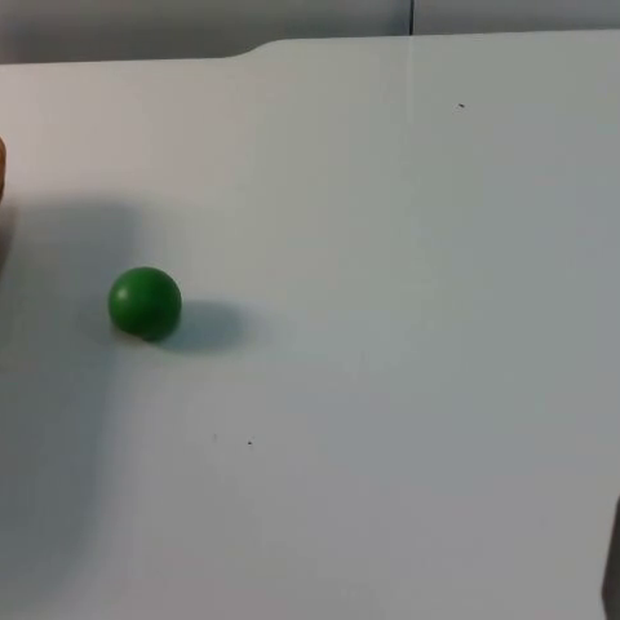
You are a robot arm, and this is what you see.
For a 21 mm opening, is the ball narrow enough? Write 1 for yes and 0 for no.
0
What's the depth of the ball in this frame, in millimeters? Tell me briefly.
Estimated at 462 mm.
